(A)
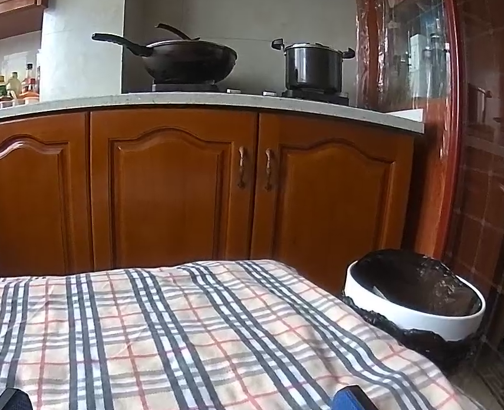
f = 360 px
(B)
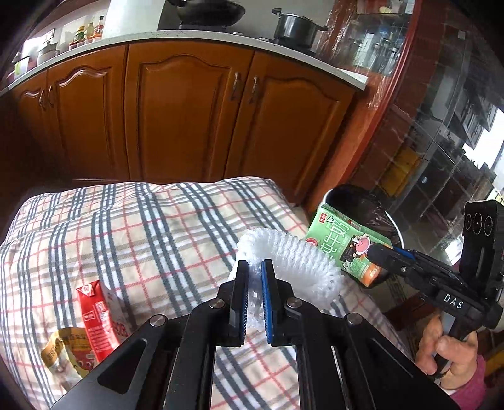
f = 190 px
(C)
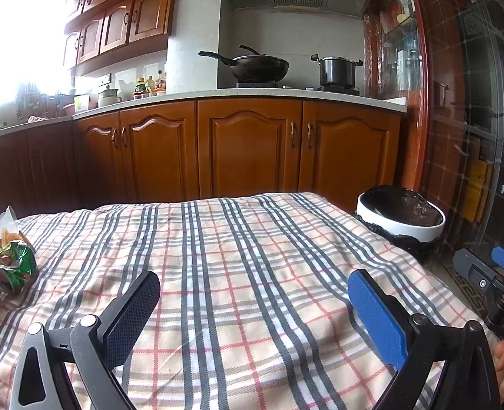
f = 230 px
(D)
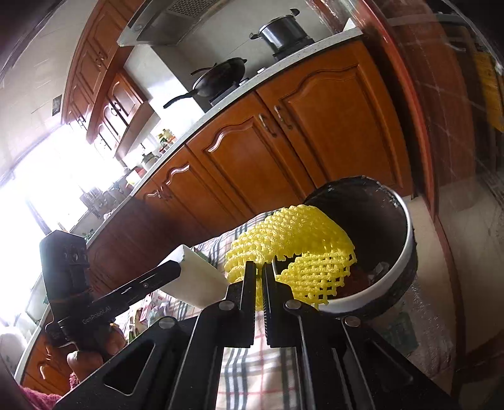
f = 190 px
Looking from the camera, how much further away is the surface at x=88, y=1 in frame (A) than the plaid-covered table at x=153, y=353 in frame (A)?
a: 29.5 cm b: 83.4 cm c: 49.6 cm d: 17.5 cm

b

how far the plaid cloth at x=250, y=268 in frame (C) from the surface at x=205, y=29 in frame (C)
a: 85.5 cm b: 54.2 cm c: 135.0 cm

c

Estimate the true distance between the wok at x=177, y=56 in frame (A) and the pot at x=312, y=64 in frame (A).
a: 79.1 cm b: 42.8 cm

b

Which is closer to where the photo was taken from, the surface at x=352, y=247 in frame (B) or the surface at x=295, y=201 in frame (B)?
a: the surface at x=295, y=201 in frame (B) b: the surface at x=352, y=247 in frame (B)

b

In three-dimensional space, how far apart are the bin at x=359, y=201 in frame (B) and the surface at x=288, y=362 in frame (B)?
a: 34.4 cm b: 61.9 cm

a

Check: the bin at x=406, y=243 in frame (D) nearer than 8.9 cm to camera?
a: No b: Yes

a

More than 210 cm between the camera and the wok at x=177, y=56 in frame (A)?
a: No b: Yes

a

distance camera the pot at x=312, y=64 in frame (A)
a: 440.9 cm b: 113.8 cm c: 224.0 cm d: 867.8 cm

b

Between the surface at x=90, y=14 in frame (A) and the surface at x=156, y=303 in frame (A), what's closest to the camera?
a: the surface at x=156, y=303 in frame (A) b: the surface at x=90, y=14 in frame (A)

a

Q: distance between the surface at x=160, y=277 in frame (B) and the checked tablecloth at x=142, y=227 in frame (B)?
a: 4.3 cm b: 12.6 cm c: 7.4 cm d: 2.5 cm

c

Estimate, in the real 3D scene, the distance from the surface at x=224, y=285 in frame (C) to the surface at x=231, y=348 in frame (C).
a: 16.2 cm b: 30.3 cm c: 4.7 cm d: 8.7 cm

d

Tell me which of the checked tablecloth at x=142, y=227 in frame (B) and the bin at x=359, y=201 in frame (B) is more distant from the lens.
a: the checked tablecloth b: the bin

b

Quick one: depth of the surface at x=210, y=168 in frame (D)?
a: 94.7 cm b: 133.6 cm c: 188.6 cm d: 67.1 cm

a

